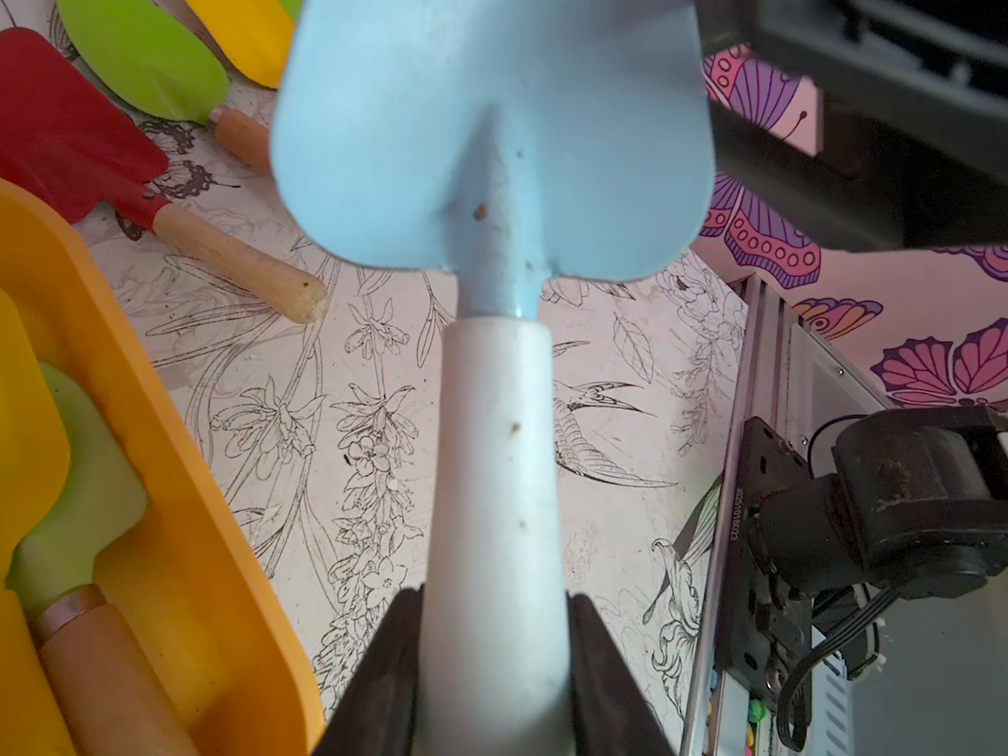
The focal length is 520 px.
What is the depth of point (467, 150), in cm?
7.5
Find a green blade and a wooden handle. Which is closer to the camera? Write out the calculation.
Green blade: pixel (155, 66), depth ≈ 29.7 cm
Wooden handle: pixel (295, 291), depth ≈ 23.6 cm
Comparison: 23.6 < 29.7
Closer to the camera: wooden handle
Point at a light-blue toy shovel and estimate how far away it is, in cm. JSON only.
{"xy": [491, 130], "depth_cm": 7.4}
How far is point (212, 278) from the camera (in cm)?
26.3
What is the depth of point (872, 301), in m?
0.55
